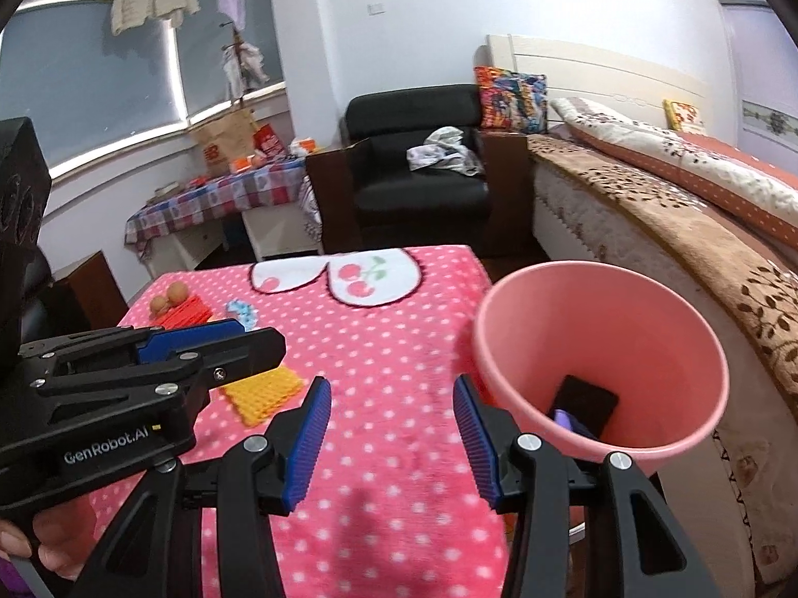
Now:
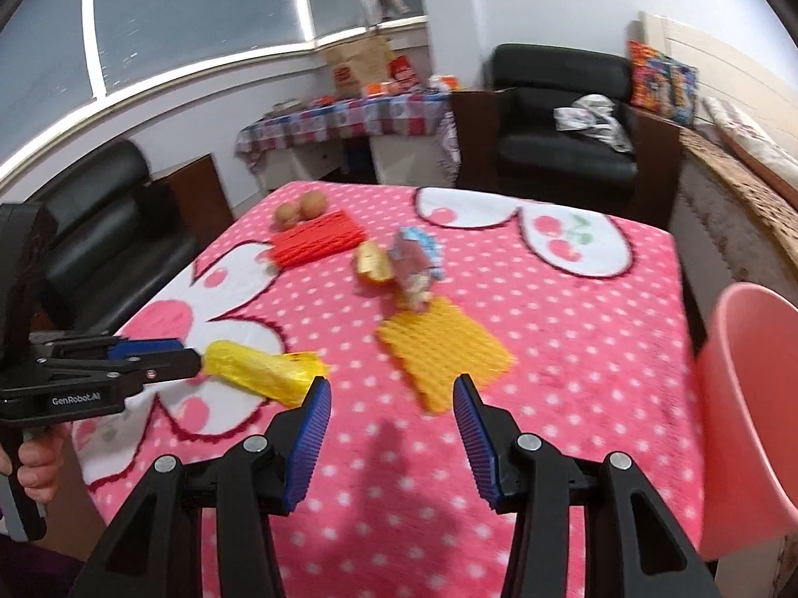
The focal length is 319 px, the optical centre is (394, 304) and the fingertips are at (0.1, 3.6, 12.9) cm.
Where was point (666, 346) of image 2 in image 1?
[438, 343]
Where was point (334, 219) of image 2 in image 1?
[191, 303]
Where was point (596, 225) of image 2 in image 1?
[391, 260]
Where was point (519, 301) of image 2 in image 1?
[316, 339]
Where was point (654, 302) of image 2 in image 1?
[433, 310]
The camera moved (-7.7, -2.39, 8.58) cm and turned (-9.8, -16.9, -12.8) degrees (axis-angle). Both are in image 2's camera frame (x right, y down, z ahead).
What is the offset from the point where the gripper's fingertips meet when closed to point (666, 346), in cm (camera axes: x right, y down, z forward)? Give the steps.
Same point in image 1: (438, 343)
Lens distortion: too large to triangulate
Depth ≈ 15.6 cm
Right of the camera ≈ 18.4 cm
Down from the camera ≈ 2.9 cm
Offset = (right, down, depth) - fingertips = (18.4, 2.9, 15.6) - (0.1, 3.6, 12.9) = (18.3, -0.7, 2.7) cm
Between the fingers? no
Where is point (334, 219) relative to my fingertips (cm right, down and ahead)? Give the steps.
Same point in image 1: (191, 303)
Lens distortion: too large to triangulate
Depth ≈ 32.2 cm
Right of the camera ≈ -6.2 cm
Down from the camera ≈ -8.9 cm
Offset = (right, down, depth) - fingertips = (-6.2, -8.9, 32.2) - (0.1, 3.6, 12.9) = (-6.3, -12.5, 19.3) cm
Between the fingers? no
